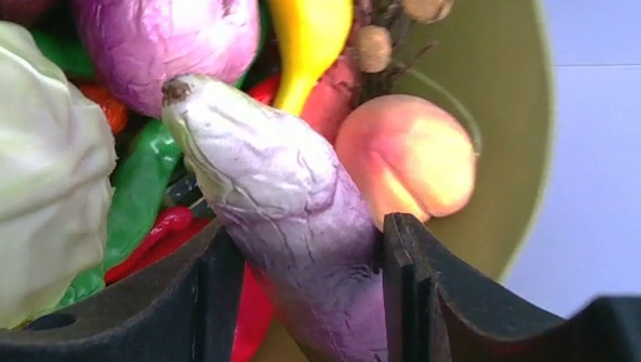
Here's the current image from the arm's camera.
Query: From where this photo was taken, how far away is the spot at (x=460, y=291) in cm? A rough figure will do.
Result: 9cm
Query: Seen from the camera, which is farther off, the spot at (x=601, y=53) or the spot at (x=483, y=39)?
Result: The spot at (x=601, y=53)
Query: Is the distance from the camera to the spot at (x=19, y=303) smaller than the distance from the camera to the spot at (x=191, y=40)?
Result: Yes
Query: what depth is the spot at (x=493, y=307) at
[cm] A rough figure will do.
Result: 8cm
Query: How far does the camera sit from the spot at (x=434, y=252) in cm? A rough figure will do.
Result: 11cm
